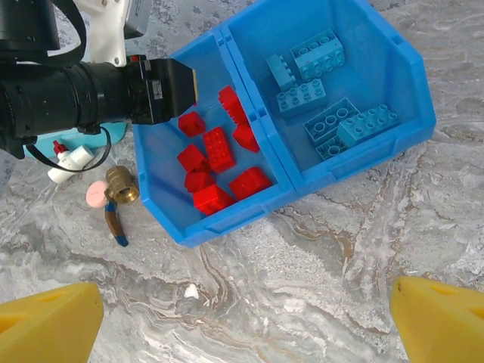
- To slide the brass fitting to the nearest side edge of the photo, which way should it move, left or right?
= left
- If a cloth were dragged sideways across the view toward the left, which would be the final one it met, the brass fitting or the studded blue brick at (360, 128)?
= the brass fitting
- Sweeping your eyes across from the left edge, would the studded blue brick at (360, 128) be seen before or after the midpoint?
= after
- If the robot must leave behind whichever item appears nearer the top of the photo, which of the hollow-side-up blue brick at (306, 97) or the brass fitting does it take?
= the brass fitting
